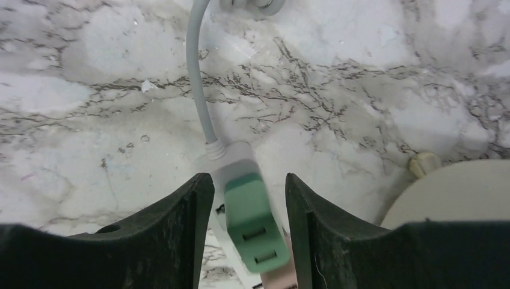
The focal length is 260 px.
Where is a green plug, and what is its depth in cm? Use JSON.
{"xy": [252, 227], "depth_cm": 13.3}
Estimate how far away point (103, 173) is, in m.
0.189
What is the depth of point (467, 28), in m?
0.205
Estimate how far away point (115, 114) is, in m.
0.177
